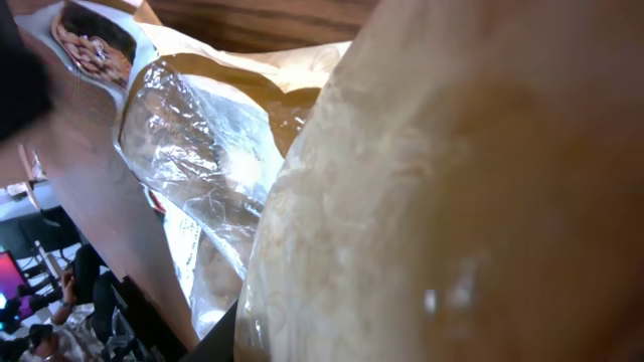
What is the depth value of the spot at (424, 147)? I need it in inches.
From the viewpoint of this photo, the spot at (424, 147) is 2.6in away.
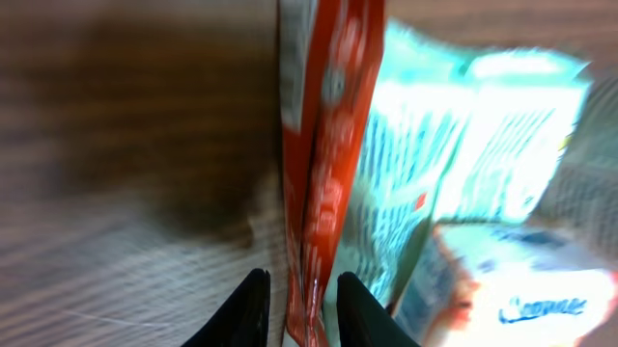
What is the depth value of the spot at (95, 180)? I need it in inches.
From the viewpoint of this photo, the spot at (95, 180) is 3.2in away.
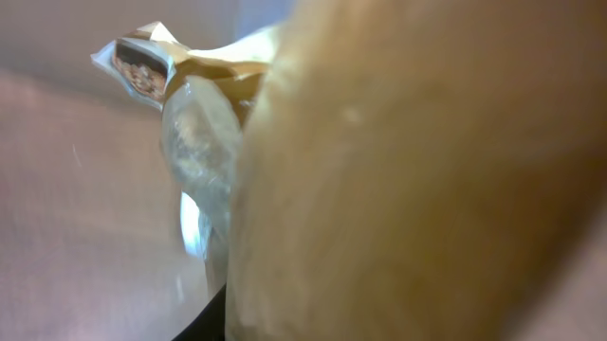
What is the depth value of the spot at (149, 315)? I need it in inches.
From the viewpoint of this photo, the spot at (149, 315) is 11.5in away.
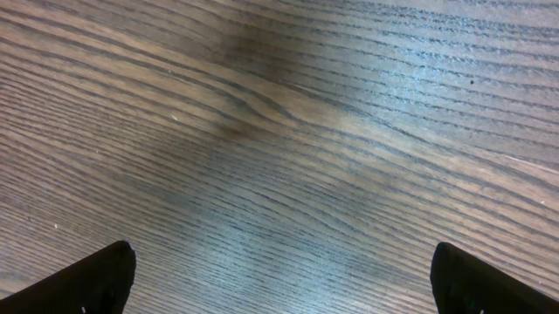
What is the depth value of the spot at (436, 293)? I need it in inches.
From the viewpoint of this photo, the spot at (436, 293) is 3.4in away.
